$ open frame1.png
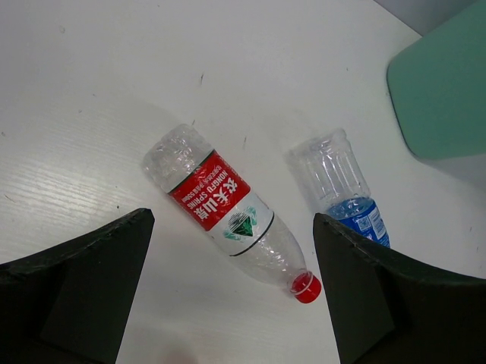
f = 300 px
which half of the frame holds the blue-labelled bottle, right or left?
right
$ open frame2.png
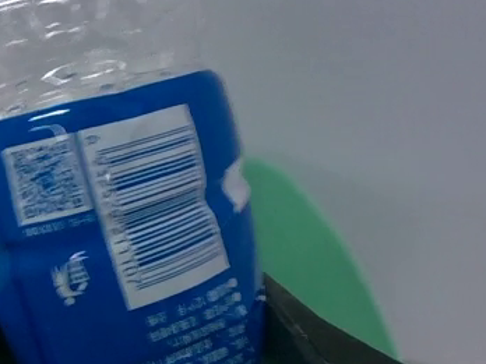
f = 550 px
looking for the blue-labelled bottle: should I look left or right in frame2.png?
left
